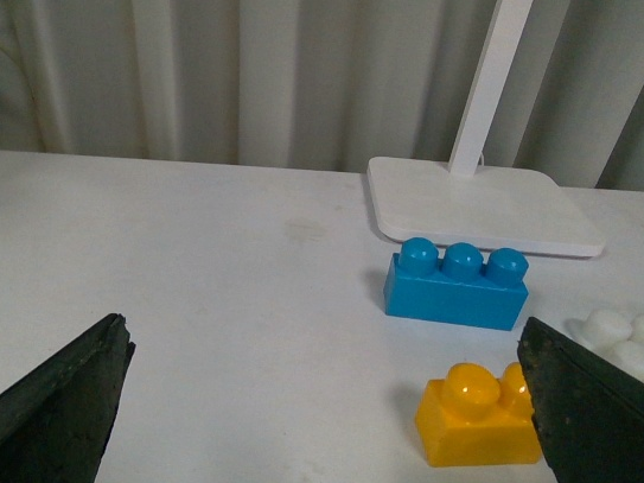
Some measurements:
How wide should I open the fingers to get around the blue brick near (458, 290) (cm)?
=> Approximately 6.2 cm.
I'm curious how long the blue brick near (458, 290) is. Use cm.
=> Approximately 9.8 cm.
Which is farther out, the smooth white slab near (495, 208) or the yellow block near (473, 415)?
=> The smooth white slab.
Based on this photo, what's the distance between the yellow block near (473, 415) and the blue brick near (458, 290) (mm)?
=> Approximately 119 mm.
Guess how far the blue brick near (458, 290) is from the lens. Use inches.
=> Approximately 13.5 in.
